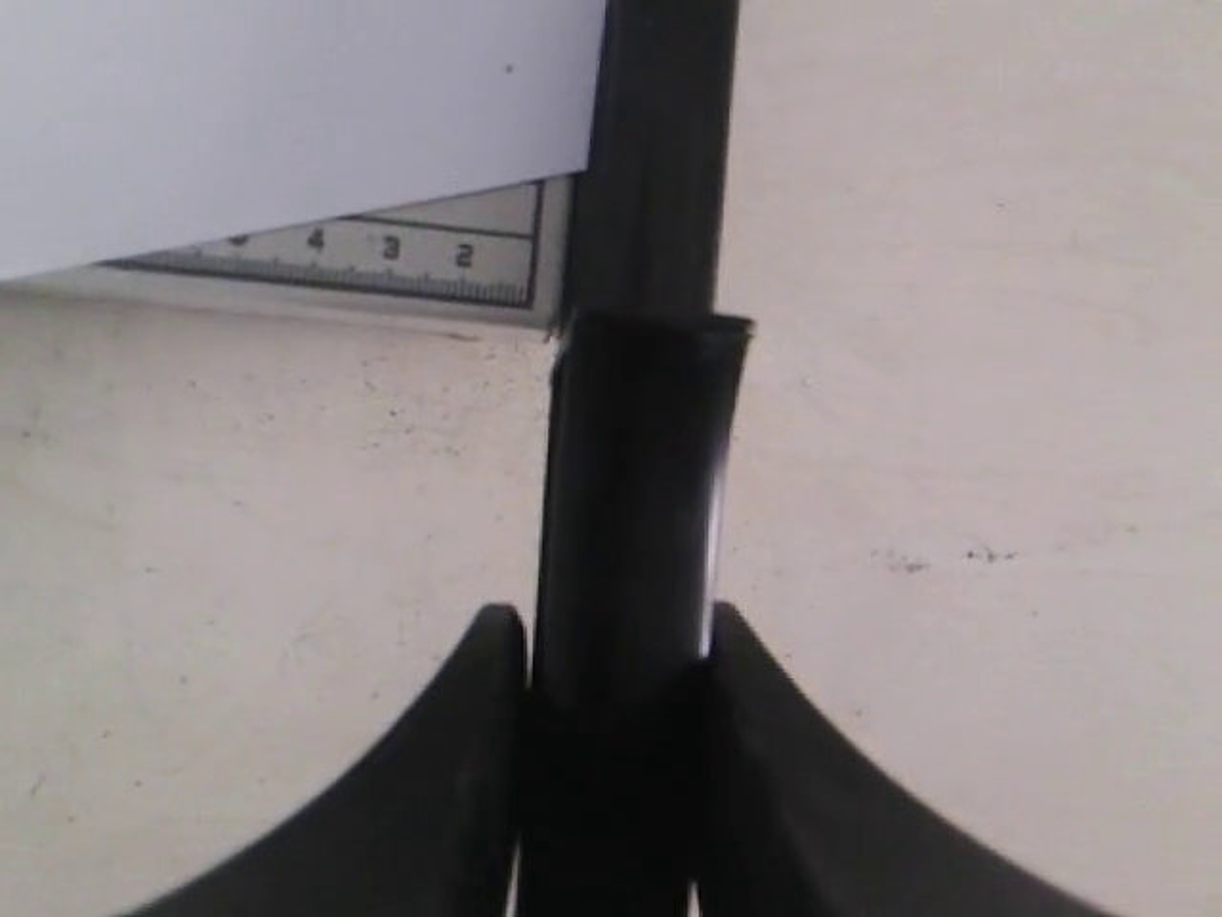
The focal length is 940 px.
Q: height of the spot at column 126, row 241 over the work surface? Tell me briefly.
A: Its height is 39 mm.
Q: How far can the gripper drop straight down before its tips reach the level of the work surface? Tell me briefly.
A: I'd estimate 57 mm.
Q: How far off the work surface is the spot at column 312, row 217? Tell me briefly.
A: It's 39 mm up.
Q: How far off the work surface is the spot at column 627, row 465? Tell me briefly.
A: Its height is 87 mm.
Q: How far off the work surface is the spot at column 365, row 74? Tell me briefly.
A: Its height is 40 mm.
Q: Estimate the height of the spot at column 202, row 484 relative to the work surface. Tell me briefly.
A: Its height is 0 mm.
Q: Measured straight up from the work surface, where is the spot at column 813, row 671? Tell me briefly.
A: It's 0 mm up.
